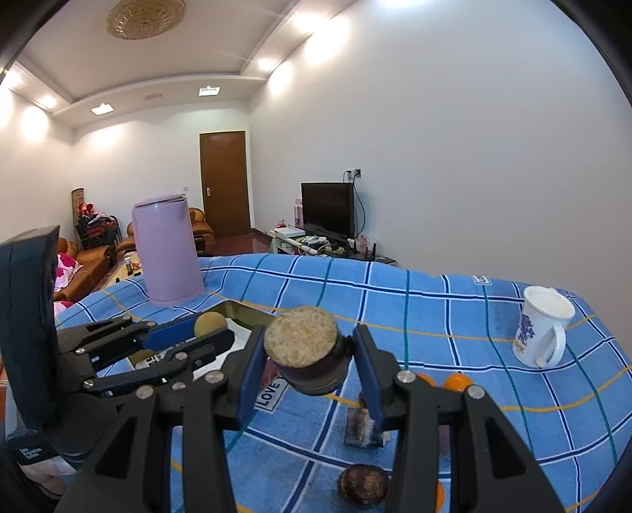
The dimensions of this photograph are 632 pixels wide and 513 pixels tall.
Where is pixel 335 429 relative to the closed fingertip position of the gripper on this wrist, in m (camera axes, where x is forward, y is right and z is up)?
(0.074, 0.026, -0.122)

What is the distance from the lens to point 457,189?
1.144 metres

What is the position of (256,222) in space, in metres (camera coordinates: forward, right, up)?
(4.410, -0.968, 0.888)

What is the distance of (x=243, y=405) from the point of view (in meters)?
0.069

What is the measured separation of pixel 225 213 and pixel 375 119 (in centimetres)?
350.5

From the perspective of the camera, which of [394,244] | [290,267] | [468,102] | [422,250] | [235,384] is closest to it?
[235,384]

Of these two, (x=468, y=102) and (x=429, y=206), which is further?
(x=429, y=206)

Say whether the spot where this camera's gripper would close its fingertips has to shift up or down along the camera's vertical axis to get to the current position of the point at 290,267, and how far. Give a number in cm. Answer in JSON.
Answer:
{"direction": "up", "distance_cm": 4.2}

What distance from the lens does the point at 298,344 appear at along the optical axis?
103 mm

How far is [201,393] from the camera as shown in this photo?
64mm

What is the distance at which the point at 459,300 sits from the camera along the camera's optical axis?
1.178 ft

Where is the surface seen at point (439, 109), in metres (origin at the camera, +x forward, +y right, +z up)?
(1.064, 0.786, 0.971)

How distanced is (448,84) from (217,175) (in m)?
4.067

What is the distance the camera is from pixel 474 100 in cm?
84.4

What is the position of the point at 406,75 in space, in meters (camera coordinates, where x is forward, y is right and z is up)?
(1.145, 0.667, 1.330)

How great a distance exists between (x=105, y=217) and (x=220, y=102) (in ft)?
9.723

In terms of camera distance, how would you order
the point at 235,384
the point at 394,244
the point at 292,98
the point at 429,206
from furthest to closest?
the point at 292,98 → the point at 394,244 → the point at 429,206 → the point at 235,384

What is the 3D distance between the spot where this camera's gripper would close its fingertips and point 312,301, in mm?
310

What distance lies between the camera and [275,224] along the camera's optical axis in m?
3.605

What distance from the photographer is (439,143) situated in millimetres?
1159

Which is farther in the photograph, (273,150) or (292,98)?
(273,150)

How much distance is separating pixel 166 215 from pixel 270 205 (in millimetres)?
3396

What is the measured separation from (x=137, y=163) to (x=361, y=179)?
3898 millimetres

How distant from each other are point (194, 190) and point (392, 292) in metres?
4.418

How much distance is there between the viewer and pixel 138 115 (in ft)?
9.508

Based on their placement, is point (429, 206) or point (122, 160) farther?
point (122, 160)

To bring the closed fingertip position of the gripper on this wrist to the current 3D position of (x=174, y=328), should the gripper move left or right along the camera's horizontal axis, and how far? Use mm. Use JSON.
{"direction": "left", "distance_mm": 100}
